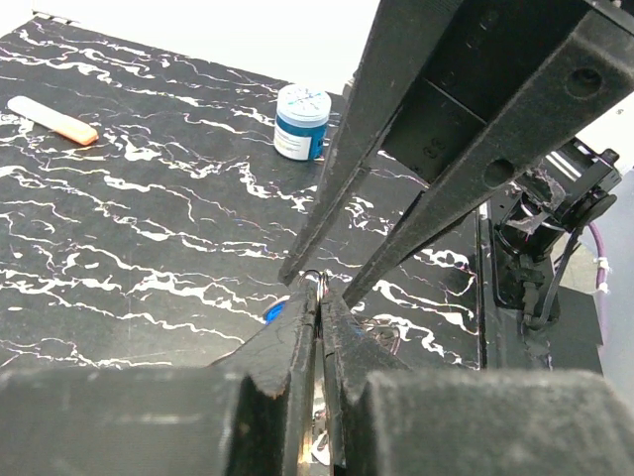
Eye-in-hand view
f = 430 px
The camera sees the spot at pixel [137, 233] at a depth of 0.435 metres.
In camera coordinates, the spot at pixel [552, 341] has a depth of 0.424 metres.
The camera's distance to the spot at pixel [111, 150] is greater than its distance to the spot at pixel [460, 357] by 0.107 metres.
Along the camera's viewing axis, the spot at pixel [5, 344] is 0.345 metres out.
The spot at pixel [300, 379] lies at roughly 0.077 metres from the camera.
The spot at pixel [622, 456] appears at a camera distance of 0.029 metres.
